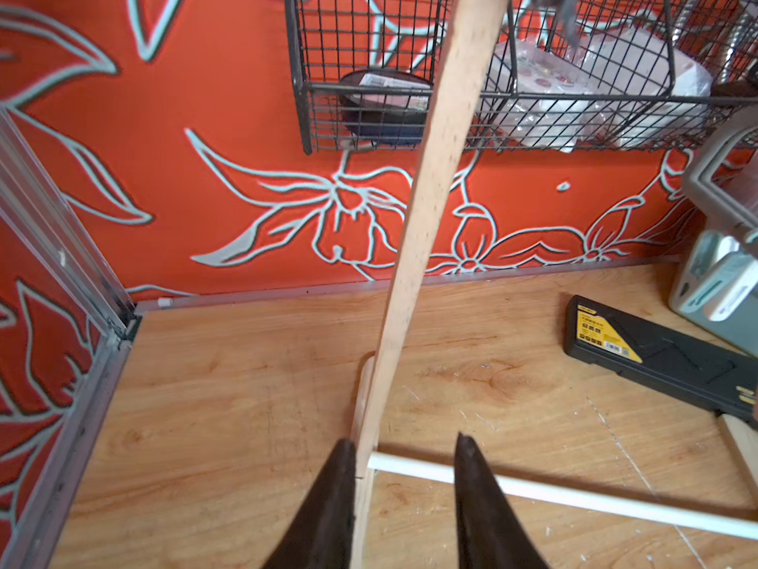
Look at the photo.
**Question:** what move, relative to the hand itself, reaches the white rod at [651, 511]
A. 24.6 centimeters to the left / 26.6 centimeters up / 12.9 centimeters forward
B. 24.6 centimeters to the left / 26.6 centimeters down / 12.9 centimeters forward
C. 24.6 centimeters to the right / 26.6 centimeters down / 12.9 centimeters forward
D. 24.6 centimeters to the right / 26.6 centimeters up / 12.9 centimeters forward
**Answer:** C. 24.6 centimeters to the right / 26.6 centimeters down / 12.9 centimeters forward

